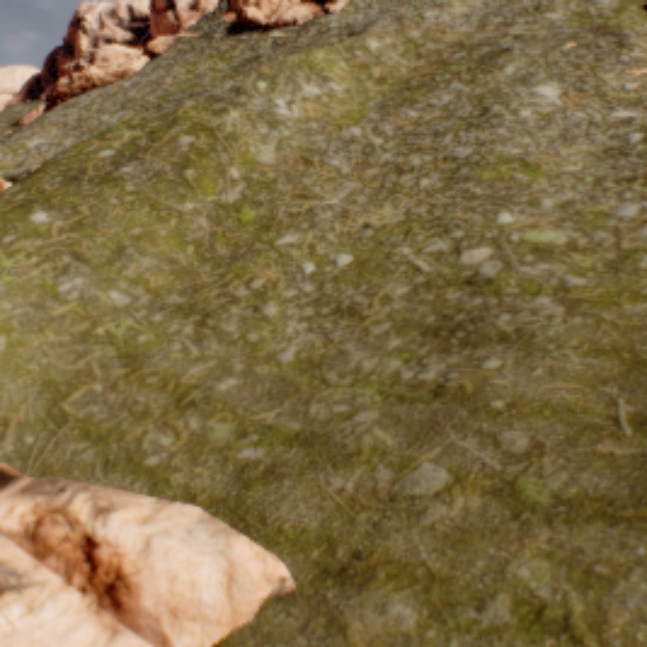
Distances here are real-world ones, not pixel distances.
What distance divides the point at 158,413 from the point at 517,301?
12.4m

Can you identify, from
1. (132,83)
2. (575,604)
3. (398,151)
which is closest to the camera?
(575,604)

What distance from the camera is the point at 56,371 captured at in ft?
89.5

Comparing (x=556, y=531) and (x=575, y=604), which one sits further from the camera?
(x=556, y=531)

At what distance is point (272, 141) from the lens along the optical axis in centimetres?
4224

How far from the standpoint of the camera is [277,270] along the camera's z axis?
108 ft

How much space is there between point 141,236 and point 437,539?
2222 cm

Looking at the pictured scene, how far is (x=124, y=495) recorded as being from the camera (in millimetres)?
18640

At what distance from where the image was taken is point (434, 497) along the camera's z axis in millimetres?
18758

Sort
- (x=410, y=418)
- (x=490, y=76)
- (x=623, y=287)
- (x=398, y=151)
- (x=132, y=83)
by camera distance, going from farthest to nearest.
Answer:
(x=132, y=83) → (x=490, y=76) → (x=398, y=151) → (x=623, y=287) → (x=410, y=418)

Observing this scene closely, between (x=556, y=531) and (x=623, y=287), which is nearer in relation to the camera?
(x=556, y=531)

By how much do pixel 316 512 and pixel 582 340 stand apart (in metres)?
9.59

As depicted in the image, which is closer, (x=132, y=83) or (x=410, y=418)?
(x=410, y=418)

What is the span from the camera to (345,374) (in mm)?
25576

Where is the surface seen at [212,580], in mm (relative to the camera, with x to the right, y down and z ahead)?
(-2298, 5085, 16659)

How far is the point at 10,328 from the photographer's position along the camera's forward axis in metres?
28.6

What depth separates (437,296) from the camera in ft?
93.5

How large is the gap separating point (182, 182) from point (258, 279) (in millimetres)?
9274

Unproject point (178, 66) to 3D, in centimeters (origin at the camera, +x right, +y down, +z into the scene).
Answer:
(-1394, -2473, 7099)

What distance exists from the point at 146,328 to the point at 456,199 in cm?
1494

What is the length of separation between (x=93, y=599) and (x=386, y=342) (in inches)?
505

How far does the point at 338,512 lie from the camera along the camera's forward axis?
19323mm

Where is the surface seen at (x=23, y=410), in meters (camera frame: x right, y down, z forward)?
(-9.79, 2.68, 25.56)
